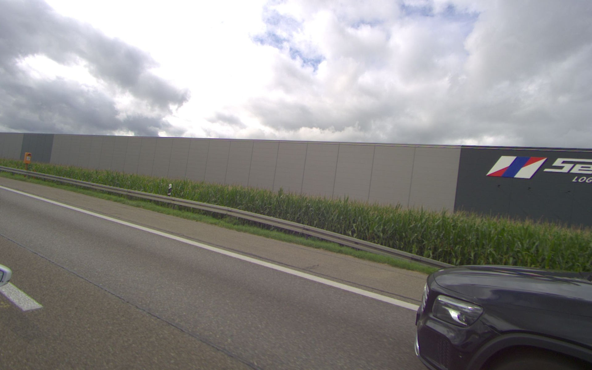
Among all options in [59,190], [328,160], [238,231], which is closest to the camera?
[238,231]

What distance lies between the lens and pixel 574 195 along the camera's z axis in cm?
4356

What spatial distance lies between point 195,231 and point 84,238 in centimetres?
348

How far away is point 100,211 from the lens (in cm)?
1084

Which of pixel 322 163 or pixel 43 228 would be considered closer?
pixel 43 228

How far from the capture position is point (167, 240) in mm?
7459

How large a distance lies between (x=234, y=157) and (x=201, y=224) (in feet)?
214

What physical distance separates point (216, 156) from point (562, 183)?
6935cm

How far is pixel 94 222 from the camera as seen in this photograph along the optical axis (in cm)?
849

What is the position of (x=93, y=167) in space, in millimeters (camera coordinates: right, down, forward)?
(-18139, -2204, 27069)

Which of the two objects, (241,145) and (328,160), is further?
(241,145)

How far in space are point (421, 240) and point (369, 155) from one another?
159ft

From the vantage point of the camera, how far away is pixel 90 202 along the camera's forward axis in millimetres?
14104

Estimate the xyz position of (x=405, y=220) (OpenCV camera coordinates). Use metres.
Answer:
(4.15, 1.02, 11.65)

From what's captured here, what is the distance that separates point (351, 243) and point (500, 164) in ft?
160

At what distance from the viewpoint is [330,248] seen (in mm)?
10052

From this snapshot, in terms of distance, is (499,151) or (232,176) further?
(232,176)

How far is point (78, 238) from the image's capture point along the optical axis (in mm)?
6420

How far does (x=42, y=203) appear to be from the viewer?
1091cm

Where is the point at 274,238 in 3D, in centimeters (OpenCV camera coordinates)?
(-85, 161, 1124)

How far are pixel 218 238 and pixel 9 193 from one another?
33.6 ft

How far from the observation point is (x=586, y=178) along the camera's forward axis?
4310cm

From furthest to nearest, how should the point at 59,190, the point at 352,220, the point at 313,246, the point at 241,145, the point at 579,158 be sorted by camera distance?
the point at 241,145 → the point at 579,158 → the point at 59,190 → the point at 352,220 → the point at 313,246
